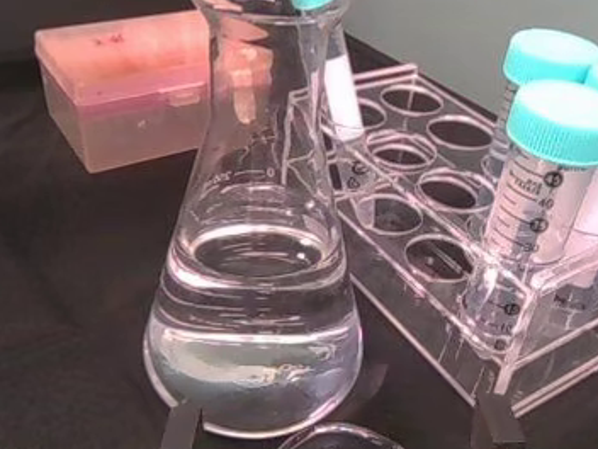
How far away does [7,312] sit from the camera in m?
0.286

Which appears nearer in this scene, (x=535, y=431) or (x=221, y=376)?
(x=221, y=376)

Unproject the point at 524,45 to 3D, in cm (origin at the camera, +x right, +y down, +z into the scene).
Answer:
(8.3, -6.6, 24.2)

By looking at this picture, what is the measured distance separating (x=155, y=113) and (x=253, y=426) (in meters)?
0.197

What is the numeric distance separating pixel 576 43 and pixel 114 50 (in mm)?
251

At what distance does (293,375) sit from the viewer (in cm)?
23.3

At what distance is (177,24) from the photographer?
1.363 feet

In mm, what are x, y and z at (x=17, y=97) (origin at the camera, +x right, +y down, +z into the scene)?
(-183, -82, 433)

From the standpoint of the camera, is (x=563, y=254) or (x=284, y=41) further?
(x=563, y=254)

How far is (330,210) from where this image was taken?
22.9cm

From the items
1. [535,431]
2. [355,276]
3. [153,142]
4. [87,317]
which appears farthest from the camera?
[153,142]

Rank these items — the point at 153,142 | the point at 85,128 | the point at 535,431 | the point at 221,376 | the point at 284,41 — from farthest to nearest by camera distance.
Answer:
the point at 153,142, the point at 85,128, the point at 535,431, the point at 221,376, the point at 284,41

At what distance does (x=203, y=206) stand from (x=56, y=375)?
3.97 inches

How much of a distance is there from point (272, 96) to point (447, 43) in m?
0.842

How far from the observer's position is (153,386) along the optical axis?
0.261 meters

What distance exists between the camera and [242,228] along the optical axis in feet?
0.701

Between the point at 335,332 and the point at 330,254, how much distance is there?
0.096 feet

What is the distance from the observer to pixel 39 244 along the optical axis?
0.321m

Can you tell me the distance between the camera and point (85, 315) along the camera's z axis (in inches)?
11.32

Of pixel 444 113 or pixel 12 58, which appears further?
pixel 12 58

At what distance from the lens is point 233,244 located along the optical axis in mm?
215

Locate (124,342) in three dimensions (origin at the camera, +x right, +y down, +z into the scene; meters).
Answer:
(-0.071, 0.048, 0.277)

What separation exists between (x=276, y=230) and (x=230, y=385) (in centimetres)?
5.7
